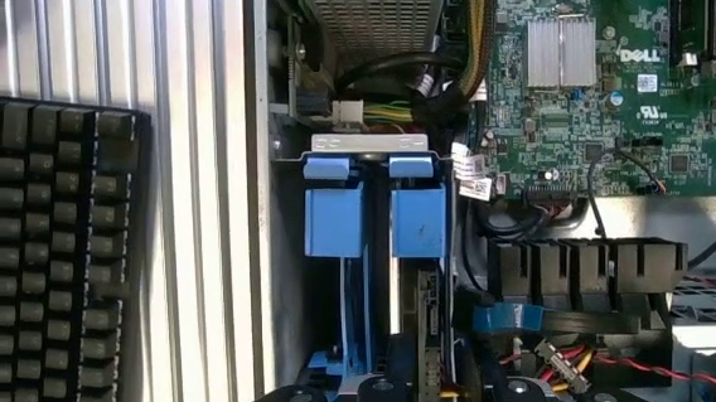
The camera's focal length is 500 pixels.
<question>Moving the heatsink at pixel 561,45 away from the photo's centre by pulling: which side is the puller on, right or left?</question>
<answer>Right.</answer>
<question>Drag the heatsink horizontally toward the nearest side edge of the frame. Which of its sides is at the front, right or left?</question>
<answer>Right.</answer>
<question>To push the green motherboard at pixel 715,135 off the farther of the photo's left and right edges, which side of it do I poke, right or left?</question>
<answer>Right.</answer>
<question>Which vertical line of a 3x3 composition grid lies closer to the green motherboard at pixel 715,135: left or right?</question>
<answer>Right.</answer>
